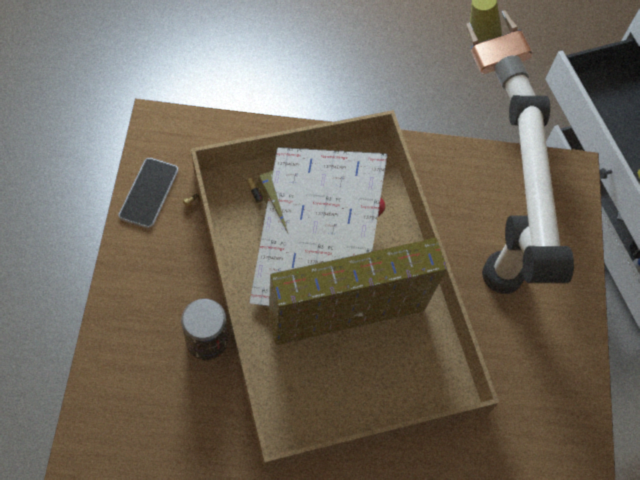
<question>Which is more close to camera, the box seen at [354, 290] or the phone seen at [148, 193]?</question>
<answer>the box</answer>
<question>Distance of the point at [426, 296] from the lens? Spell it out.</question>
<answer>one hundred fifty-one centimetres</answer>
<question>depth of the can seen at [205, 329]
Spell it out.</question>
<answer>one hundred forty-four centimetres</answer>
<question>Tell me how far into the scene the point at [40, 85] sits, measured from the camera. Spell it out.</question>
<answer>two hundred sixty-six centimetres</answer>
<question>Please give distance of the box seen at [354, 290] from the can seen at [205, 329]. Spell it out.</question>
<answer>twenty-six centimetres</answer>
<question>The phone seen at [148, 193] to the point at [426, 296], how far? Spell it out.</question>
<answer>fifty-six centimetres</answer>
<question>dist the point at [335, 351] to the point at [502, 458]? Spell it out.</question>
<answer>thirty-four centimetres</answer>
